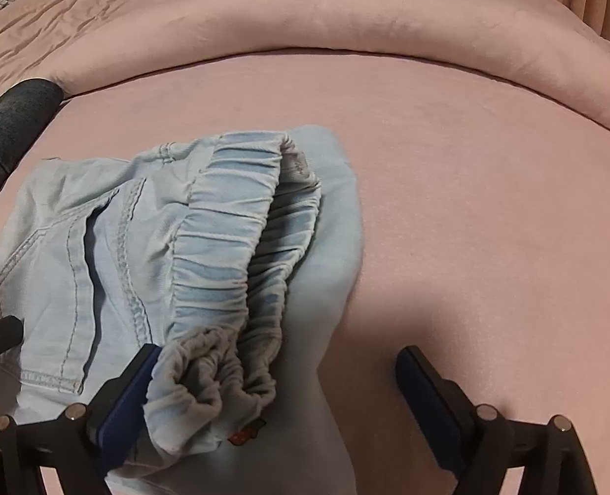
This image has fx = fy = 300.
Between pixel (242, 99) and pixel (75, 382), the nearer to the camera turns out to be pixel (75, 382).
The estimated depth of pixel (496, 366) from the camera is 10 cm.
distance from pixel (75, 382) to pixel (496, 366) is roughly 18 cm
